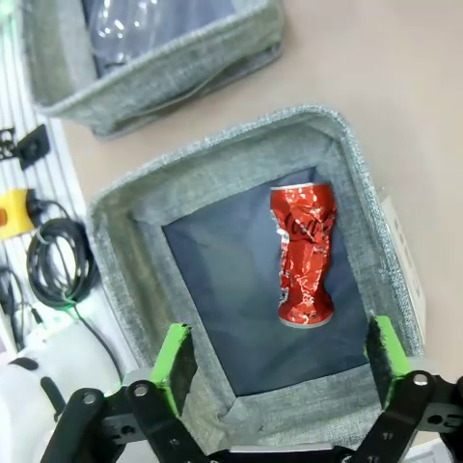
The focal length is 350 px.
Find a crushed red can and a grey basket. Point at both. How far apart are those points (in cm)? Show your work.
Crushed red can: pixel (301, 256), depth ≈ 28.9 cm
Grey basket: pixel (124, 252), depth ≈ 30.1 cm
Gap in the image plane ≈ 15.8 cm
Depth gap = 30.1 − 28.9 = 1.2 cm
Straight-line distance = √(gap in the image plane² + depth gap²) = √(15.8² + 1.2²) = 15.8 cm
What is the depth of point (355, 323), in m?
0.326
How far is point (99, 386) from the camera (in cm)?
47.5
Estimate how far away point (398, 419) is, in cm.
8.0
